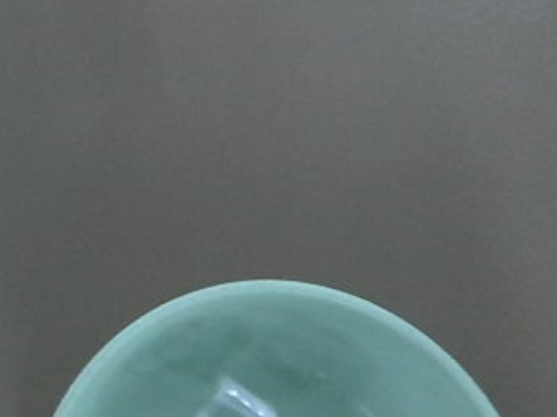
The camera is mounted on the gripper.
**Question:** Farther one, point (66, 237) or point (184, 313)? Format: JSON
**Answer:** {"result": "point (66, 237)"}

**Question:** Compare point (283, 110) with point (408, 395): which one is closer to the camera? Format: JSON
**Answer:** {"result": "point (408, 395)"}

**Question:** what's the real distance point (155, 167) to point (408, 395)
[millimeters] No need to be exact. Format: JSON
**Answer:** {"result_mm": 117}

